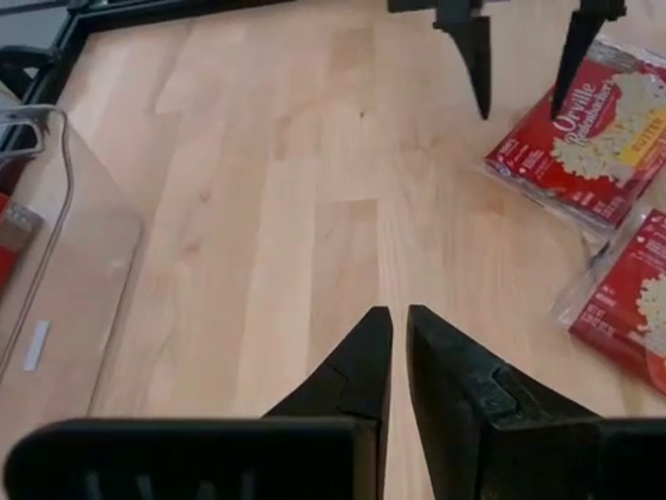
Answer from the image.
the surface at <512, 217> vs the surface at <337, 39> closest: the surface at <512, 217>
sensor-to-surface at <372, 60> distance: 42.9 centimeters
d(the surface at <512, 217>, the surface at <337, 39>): 26.7 centimeters
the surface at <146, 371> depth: 31.6 centimeters
